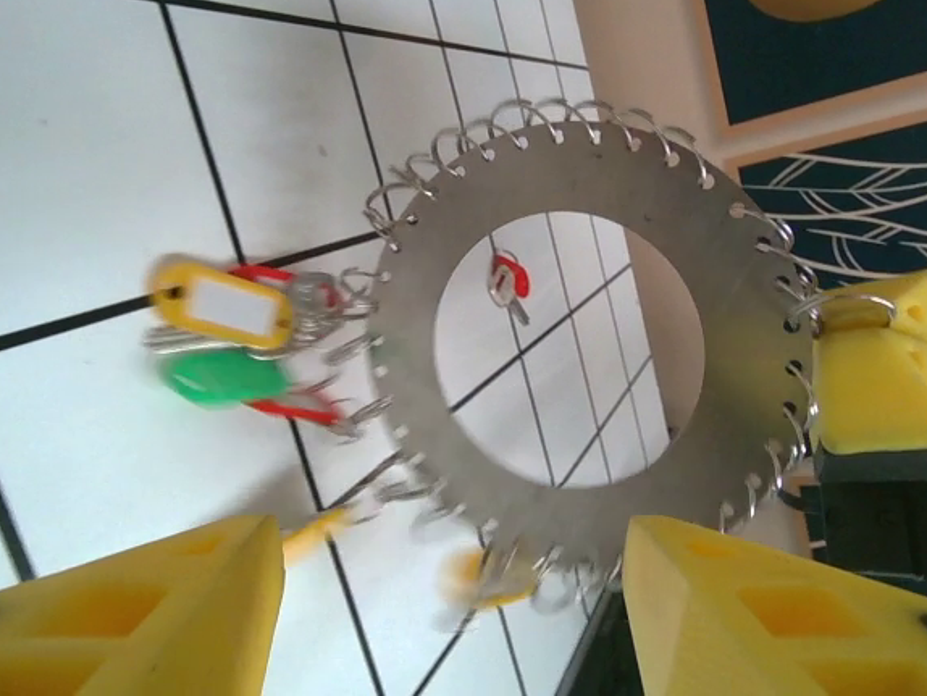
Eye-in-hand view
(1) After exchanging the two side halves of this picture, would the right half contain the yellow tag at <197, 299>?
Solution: Yes
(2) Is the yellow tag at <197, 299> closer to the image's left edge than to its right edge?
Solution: Yes
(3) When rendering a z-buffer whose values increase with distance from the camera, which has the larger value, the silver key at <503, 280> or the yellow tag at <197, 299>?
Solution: The silver key
